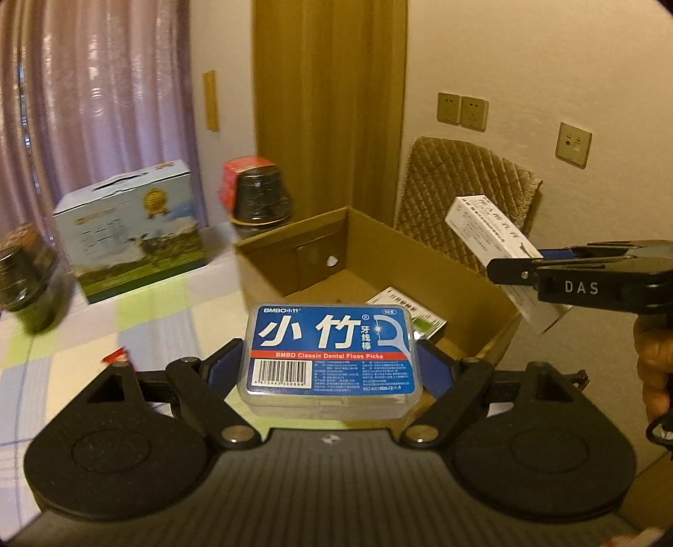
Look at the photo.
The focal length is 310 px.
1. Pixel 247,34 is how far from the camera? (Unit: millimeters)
Roughly 578 millimeters from the viewpoint.
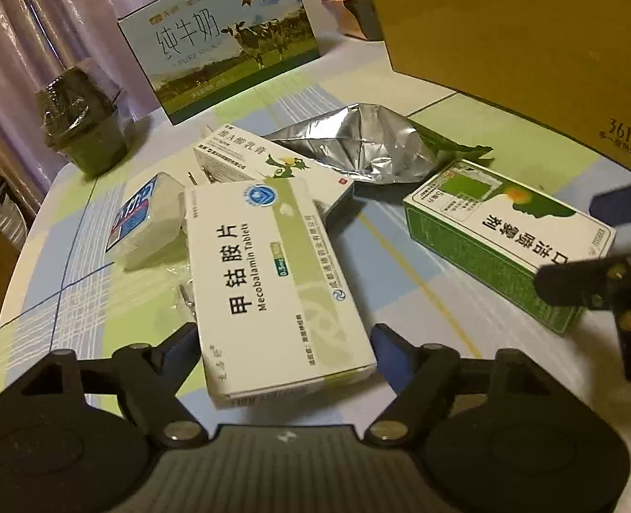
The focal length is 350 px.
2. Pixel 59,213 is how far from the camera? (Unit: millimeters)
Roughly 429 millimeters from the viewpoint.
